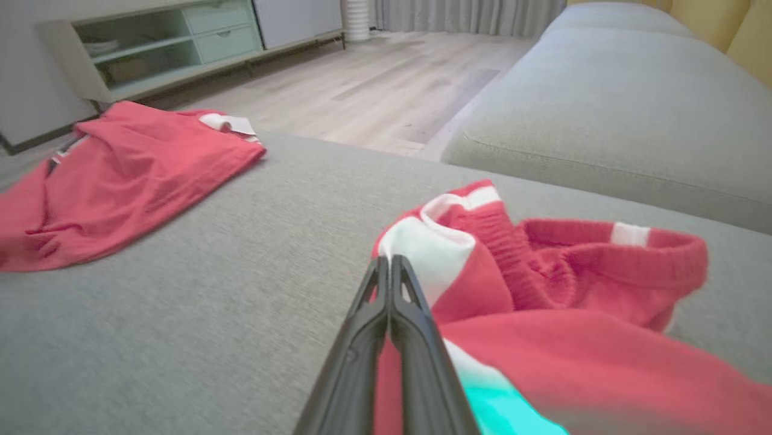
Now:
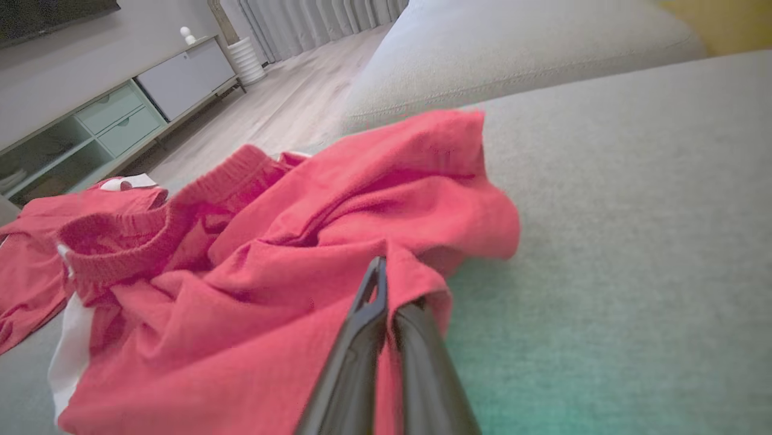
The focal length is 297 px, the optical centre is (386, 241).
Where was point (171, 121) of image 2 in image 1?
[267, 49]
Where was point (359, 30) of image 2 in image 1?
[476, 32]
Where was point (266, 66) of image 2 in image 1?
[373, 30]
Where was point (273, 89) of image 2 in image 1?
[372, 57]
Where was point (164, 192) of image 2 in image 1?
[263, 151]
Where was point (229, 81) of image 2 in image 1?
[334, 33]
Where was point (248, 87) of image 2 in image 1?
[349, 44]
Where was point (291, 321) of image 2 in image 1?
out of view
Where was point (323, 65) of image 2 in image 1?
[429, 53]
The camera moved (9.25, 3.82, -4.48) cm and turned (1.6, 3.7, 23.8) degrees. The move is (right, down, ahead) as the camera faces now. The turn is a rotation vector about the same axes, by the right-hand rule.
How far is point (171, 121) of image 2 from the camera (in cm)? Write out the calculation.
In image 1: (267, 49)
Lens distortion: small
Corrected for the turn = (267, 49) rotated by (-1.6, -3.7, -23.8) degrees = (179, 123)
Parallax in x = 179 − 171 = 8 px, too small to triangulate
Estimated depth ≈ 200.0 cm
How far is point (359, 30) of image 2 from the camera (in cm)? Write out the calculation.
In image 1: (476, 32)
Lens distortion: small
Corrected for the turn = (476, 32) rotated by (-1.6, -3.7, -23.8) degrees = (367, 31)
Parallax in x = 367 − 359 = 8 px, too small to triangulate
Estimated depth ≈ 312.0 cm
